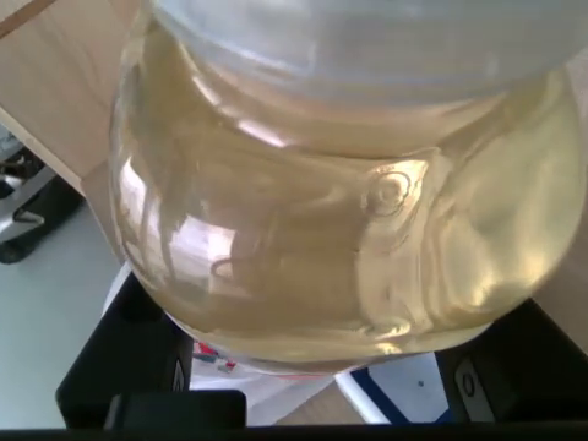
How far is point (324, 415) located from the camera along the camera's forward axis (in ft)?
1.195

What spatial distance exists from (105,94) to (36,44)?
11.9 cm

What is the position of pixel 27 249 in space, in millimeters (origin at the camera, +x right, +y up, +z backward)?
(-1201, -130, -1724)

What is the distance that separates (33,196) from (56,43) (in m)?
1.354

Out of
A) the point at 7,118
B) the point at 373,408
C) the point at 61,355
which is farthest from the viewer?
the point at 61,355

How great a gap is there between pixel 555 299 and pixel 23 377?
1661 millimetres

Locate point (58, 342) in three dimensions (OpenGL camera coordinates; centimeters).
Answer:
(-88.2, -45.6, -143.8)

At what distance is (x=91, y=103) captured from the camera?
0.635 meters

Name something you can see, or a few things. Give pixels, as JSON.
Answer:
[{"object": "bottle", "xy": [353, 208]}]

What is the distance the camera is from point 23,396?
4.417 feet

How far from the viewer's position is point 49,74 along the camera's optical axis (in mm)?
578

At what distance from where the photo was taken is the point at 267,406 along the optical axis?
1.131ft

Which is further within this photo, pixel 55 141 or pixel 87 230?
pixel 87 230

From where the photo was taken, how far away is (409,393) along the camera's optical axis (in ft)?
0.994

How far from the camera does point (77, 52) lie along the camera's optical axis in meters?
0.584

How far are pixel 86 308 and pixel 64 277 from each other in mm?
222

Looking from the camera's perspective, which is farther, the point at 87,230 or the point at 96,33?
the point at 87,230

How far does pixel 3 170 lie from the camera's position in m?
1.705
